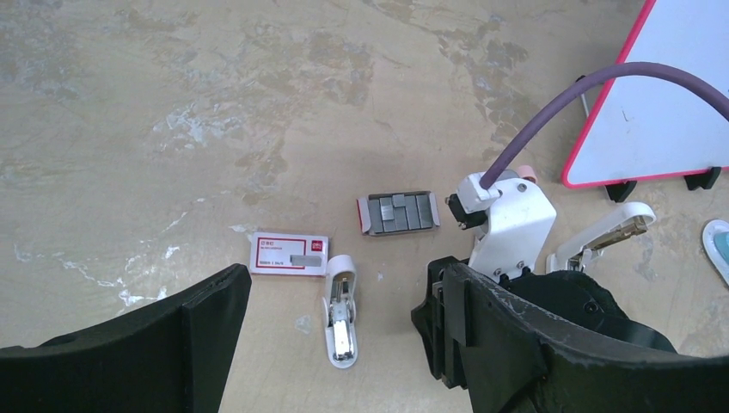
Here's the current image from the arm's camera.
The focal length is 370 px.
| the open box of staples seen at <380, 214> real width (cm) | 4 |
